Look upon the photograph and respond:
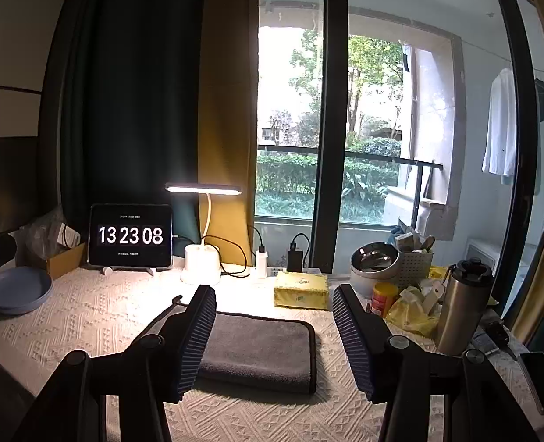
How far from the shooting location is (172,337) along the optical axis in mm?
82

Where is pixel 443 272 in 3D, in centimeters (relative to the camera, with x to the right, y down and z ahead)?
(47.6, 14.4, 63.5)

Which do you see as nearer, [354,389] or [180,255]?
[354,389]

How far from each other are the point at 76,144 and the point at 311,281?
781 mm

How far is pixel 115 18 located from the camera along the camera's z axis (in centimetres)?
53.3

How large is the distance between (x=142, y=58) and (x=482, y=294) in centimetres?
94.2

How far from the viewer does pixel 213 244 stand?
0.725 meters

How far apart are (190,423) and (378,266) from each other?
0.523m

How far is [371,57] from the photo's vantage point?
6.717 feet

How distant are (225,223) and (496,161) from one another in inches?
73.03

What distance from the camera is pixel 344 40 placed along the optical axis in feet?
2.206

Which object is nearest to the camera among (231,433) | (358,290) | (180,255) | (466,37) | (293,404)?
(231,433)

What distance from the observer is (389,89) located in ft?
7.051

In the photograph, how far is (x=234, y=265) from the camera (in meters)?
0.757

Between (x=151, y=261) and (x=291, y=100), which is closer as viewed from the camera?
(x=151, y=261)

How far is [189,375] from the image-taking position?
75mm

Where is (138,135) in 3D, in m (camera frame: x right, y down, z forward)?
(-0.373, -0.238, 0.664)

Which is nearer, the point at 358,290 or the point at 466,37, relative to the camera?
the point at 358,290

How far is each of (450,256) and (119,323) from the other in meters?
2.570

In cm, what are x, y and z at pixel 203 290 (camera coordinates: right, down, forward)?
(-3.0, 3.0, 11.3)

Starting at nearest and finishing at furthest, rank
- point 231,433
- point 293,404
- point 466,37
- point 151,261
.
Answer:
point 231,433 → point 293,404 → point 151,261 → point 466,37

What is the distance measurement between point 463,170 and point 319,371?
7.653ft

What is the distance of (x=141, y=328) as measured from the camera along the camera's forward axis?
1.470ft
